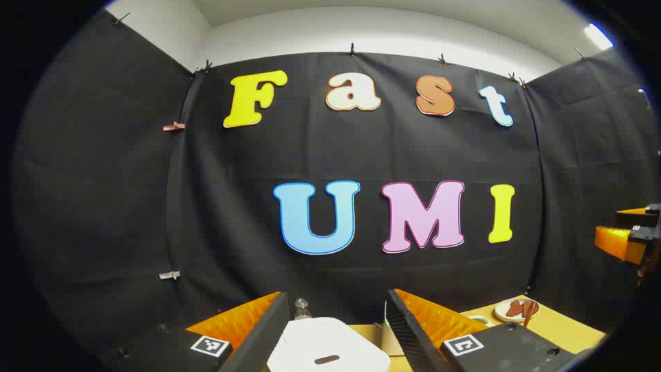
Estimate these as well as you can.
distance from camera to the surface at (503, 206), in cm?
It's roughly 79.9 cm from the lens.
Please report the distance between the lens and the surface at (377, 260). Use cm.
Depth: 80.0 cm.
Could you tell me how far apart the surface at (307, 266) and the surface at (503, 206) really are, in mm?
Best guess: 943 mm.
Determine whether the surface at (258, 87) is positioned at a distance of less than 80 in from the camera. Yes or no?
yes
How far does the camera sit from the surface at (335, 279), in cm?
Somewhere near 79.3 cm.
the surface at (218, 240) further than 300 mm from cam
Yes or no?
yes
